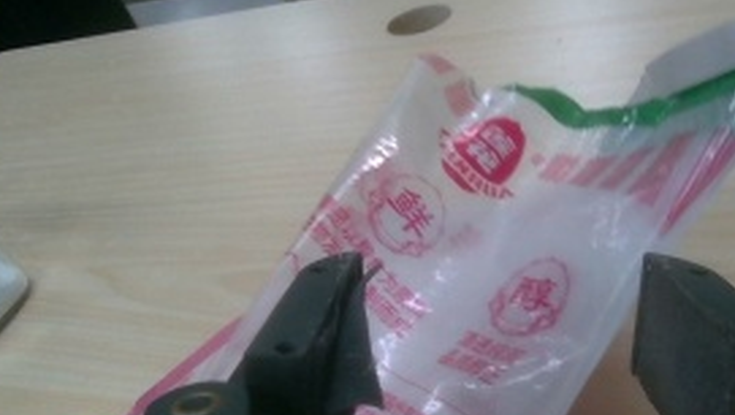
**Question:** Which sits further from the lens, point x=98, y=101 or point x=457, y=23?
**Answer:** Point x=98, y=101.

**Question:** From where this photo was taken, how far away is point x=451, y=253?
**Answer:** Approximately 0.138 meters.

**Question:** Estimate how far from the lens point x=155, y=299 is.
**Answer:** Approximately 0.282 meters.

